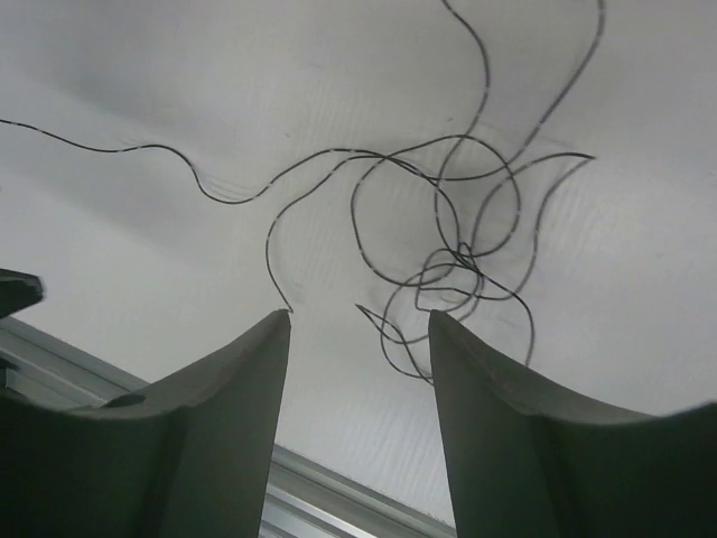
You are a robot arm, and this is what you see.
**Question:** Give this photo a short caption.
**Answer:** Gripper above a tangled thin cord

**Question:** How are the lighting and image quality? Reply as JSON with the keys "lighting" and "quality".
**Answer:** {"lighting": "dim and soft, with faint shadows", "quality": "slightly soft and low in detail"}

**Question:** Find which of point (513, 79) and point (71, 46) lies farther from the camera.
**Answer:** Point (71, 46)

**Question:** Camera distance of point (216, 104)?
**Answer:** 0.280 m

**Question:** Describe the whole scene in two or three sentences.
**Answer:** A thin dark cord with light flecks lies loosely tangled on a pale, flat surface. Two dark gripper fingers reach in from the bottom of the view. Metallic rails run along the lower left edge, and a small part of a dark object shows at the left.

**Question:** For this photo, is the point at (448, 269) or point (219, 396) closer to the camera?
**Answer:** Point (219, 396)

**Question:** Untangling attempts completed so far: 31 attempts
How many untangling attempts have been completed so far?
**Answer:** So far, 31 attempts have been completed.

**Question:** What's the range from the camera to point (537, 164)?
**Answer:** 0.238 m

